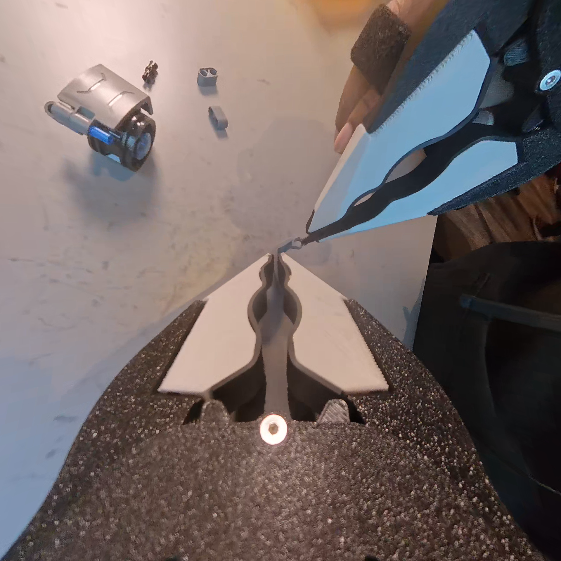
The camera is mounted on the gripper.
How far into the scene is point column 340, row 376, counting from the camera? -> 6.8 centimeters
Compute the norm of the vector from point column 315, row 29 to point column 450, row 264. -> 30.0 centimeters
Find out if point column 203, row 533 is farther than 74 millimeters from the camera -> no
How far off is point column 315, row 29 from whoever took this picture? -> 25.8 centimeters
